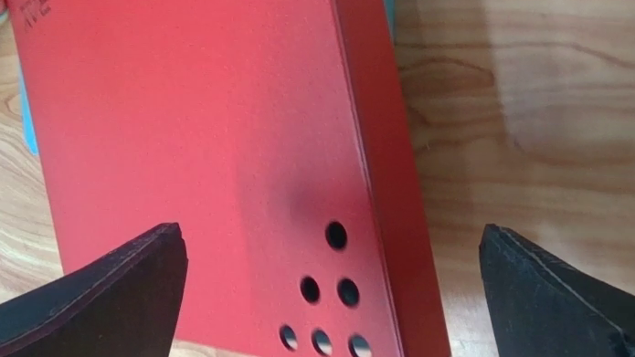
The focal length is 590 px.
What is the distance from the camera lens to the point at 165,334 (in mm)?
132

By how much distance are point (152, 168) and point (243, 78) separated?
6.6 centimetres

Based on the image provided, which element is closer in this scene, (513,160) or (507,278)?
(507,278)

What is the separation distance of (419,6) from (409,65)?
1.7cm

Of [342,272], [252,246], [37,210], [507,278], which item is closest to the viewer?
[507,278]

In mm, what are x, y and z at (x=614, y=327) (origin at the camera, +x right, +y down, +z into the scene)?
(41, 21, 80)

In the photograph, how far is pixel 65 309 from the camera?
92 mm

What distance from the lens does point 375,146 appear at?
0.14m

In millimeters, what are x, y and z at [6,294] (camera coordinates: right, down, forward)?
(-199, 74, 383)

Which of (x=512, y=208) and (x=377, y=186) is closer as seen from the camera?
(x=377, y=186)

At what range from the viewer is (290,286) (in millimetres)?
164

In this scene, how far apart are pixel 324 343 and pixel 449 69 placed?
8.4 centimetres

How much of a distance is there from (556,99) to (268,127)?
7.6 cm

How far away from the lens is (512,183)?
0.16 metres

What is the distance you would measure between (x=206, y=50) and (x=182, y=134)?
3.2 cm

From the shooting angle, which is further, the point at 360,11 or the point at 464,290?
the point at 464,290

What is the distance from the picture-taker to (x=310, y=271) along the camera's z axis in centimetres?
15.7

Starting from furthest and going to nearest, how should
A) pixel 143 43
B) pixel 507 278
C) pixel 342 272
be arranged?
pixel 143 43 > pixel 342 272 > pixel 507 278

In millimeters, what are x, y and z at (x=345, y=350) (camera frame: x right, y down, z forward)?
(7, 44, 152)

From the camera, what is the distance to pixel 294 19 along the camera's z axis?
145mm

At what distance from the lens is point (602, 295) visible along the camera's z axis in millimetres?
94

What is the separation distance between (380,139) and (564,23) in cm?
5.6

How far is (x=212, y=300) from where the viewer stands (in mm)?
196
